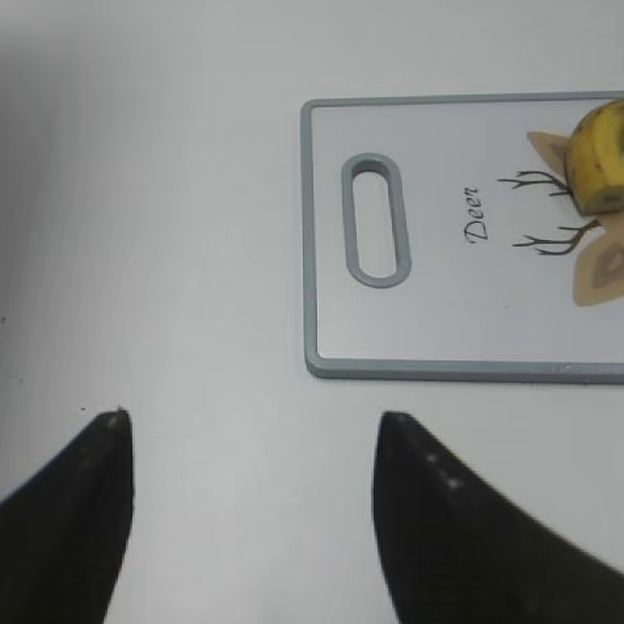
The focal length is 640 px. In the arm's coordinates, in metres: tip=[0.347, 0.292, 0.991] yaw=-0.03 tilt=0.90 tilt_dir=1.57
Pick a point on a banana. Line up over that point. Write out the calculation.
Banana: pixel (601, 184)
Spot straight below the gripper: (260, 597)
Gap right in the image ≈ 0.209 m
Gap up in the image ≈ 0.226 m
Image right, in the arm's axes = (cos(yaw), sin(yaw)) = (cos(-0.03), sin(-0.03)) = (1.000, -0.030)
Image up, in the arm's axes = (-sin(yaw), cos(yaw)) = (0.030, 1.000)
Move = gap right × image right + gap up × image up = 0.209 × (1.000, -0.030) + 0.226 × (0.030, 1.000) = (0.216, 0.220) m
New position = tip + move = (0.347, 0.292) + (0.216, 0.220) = (0.563, 0.512) m
Distance to move = √(0.216² + 0.220²) = 0.308 m
Already lined up (within 0.02 m)? 0.308 ≥ 0.02, so no
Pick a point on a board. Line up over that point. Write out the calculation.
Board: pixel (473, 308)
Spot straight below the gripper: (260, 597)
Gap right in the image ≈ 0.129 m
Gap up in the image ≈ 0.157 m
Image right, in the arm's axes = (cos(yaw), sin(yaw)) = (cos(-0.03), sin(-0.03)) = (1.000, -0.030)
Image up, in the arm's axes = (-sin(yaw), cos(yaw)) = (0.030, 1.000)
Move = gap right × image right + gap up × image up = 0.129 × (1.000, -0.030) + 0.157 × (0.030, 1.000) = (0.134, 0.153) m
New position = tip + move = (0.347, 0.292) + (0.134, 0.153) = (0.481, 0.445) m
Distance to move = √(0.134² + 0.153²) = 0.203 m
Already lined up (within 0.02 m)? 0.203 ≥ 0.02, so no
